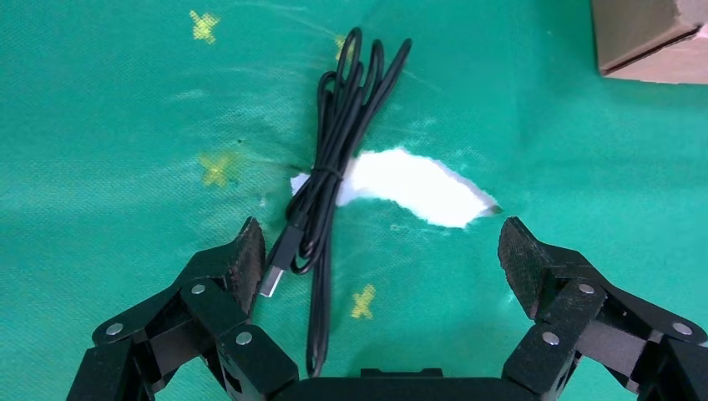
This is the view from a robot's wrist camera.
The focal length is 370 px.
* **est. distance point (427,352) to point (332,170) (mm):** 112
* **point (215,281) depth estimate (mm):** 105
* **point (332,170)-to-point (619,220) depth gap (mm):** 52
